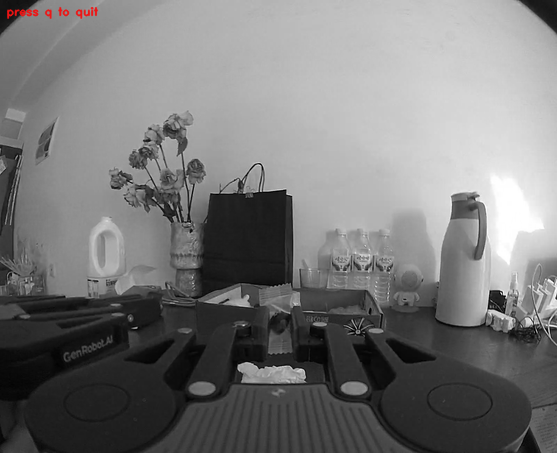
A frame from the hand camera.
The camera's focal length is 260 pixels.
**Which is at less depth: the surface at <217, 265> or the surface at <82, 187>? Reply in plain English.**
The closer one is the surface at <217, 265>.

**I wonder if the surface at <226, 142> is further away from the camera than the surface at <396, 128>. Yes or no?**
Yes.

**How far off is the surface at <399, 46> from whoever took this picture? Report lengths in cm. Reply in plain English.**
Depth: 66.7 centimetres.

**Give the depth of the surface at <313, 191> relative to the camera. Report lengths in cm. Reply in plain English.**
Somewhere near 77.0 centimetres.

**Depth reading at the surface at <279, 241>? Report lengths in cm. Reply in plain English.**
Roughly 68.1 centimetres.

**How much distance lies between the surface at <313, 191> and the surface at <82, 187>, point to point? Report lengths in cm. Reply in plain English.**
122.1 centimetres or so.

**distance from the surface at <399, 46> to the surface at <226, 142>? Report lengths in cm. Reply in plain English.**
It comes to 76.4 centimetres.

